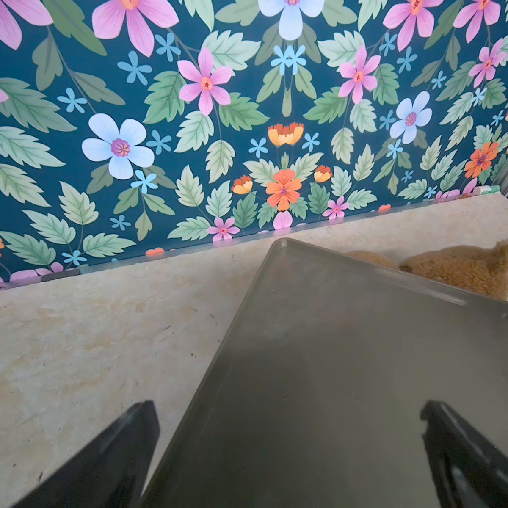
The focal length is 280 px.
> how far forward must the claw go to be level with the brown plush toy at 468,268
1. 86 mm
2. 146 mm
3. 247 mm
3
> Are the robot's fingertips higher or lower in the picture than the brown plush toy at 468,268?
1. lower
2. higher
1
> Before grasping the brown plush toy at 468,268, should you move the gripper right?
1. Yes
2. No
1
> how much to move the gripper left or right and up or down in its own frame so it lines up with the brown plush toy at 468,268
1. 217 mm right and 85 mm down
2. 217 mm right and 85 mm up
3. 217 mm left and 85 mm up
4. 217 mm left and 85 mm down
1
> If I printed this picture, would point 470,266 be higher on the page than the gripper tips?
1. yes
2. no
1
